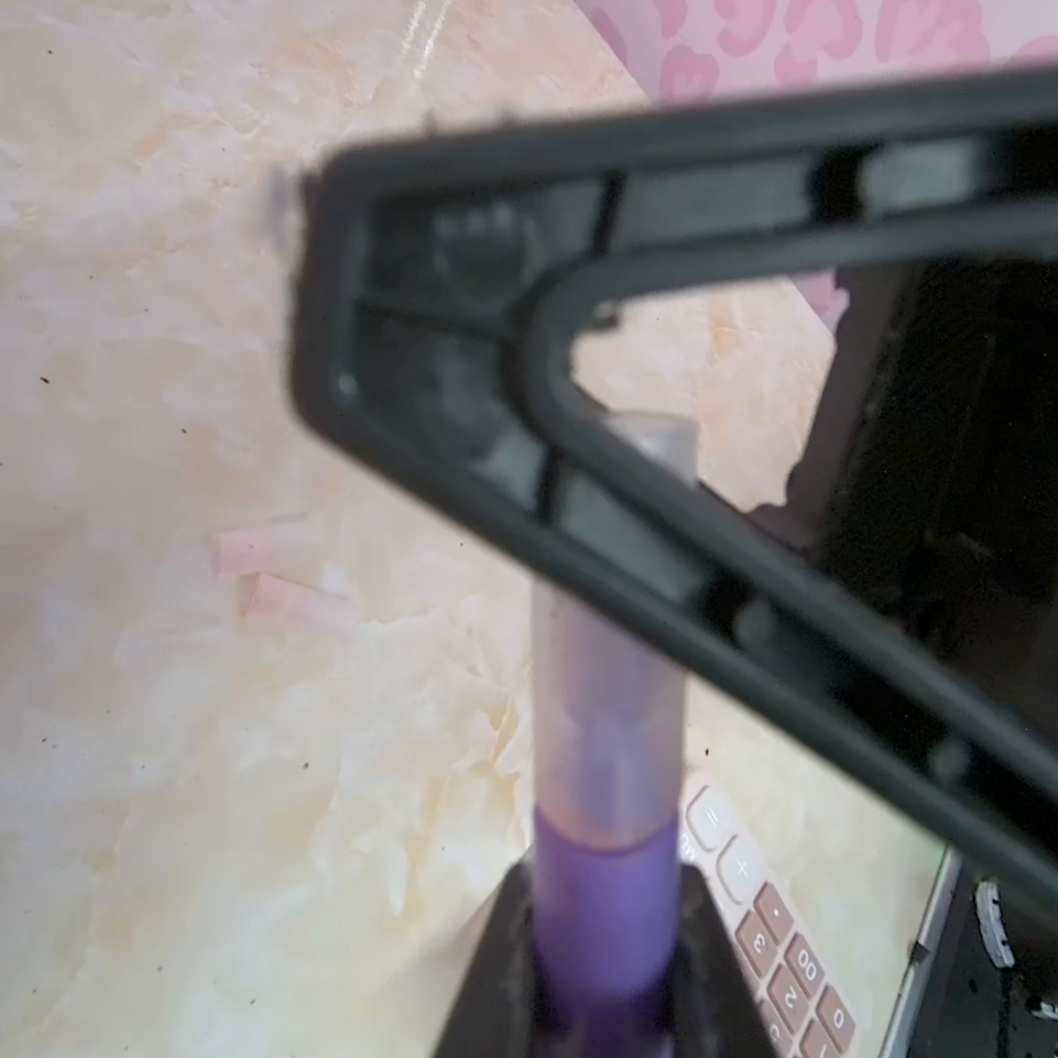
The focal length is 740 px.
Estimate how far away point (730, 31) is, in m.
0.60
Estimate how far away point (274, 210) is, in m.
0.34
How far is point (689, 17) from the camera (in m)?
0.62
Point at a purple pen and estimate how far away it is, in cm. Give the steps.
Pixel: (578, 918)
Opposite edges: (532, 865), (678, 865)
Size in pixels = 678 - 532 = 146 px
Actual size ≈ 1.4 cm
Distance = focal length · actual size / size in pixels = 740 · 1.4 / 146 = 7.1 cm
